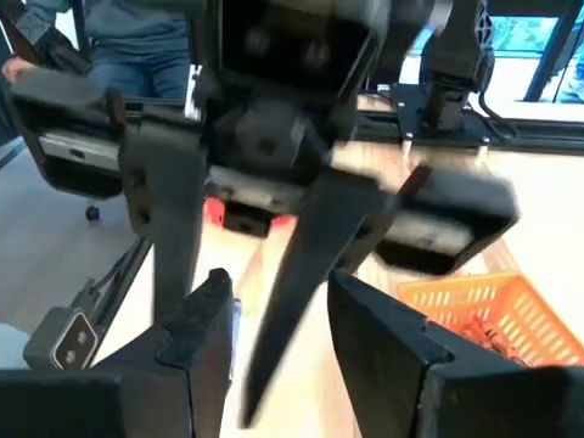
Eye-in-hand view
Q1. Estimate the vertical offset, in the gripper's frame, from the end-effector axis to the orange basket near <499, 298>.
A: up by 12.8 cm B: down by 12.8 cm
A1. B

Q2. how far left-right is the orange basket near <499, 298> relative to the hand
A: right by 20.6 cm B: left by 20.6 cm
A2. A

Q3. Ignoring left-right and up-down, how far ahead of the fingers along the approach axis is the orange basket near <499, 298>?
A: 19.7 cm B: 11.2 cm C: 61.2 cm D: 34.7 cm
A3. A

